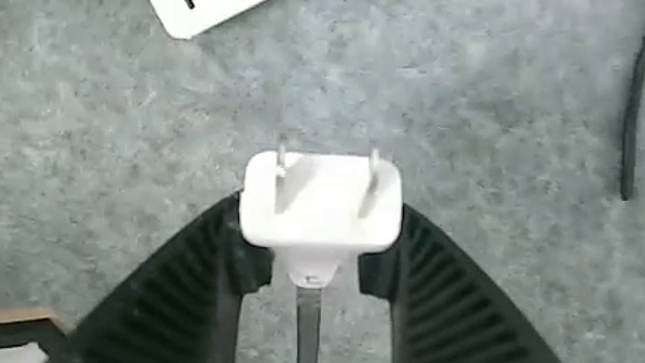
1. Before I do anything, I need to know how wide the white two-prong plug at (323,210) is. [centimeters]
about 3 cm
